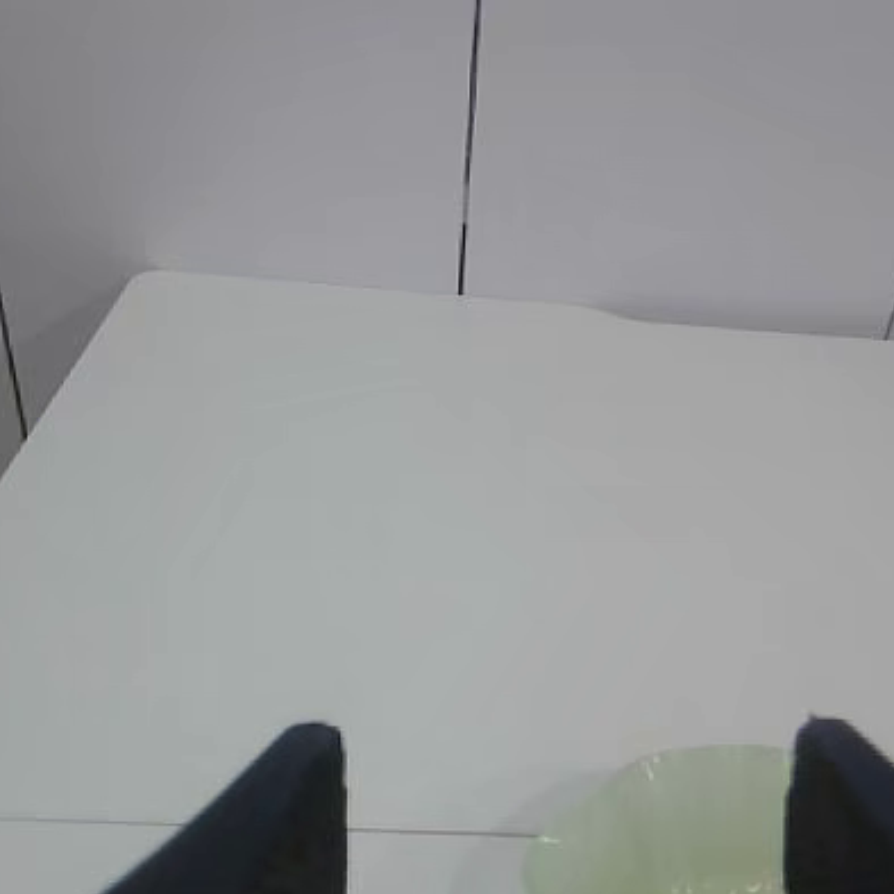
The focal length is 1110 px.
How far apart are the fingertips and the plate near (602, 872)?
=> approx. 0.367 m
